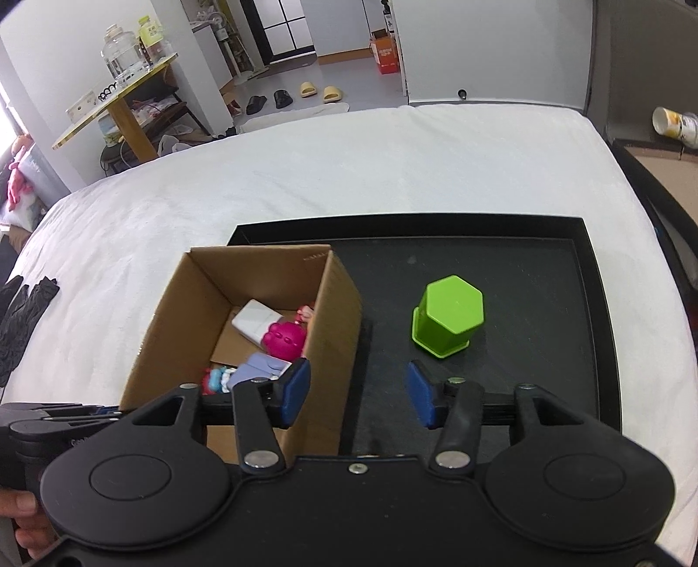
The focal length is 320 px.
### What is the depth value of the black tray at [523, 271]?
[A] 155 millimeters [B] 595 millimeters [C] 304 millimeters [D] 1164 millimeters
[C]

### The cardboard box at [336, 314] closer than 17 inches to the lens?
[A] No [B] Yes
[B]

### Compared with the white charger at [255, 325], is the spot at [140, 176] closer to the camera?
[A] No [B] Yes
[A]

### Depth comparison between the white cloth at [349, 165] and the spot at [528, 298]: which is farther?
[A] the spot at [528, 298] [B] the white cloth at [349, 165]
[B]

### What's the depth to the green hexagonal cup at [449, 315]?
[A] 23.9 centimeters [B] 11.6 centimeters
[A]

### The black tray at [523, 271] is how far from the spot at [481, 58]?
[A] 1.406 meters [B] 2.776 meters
[A]

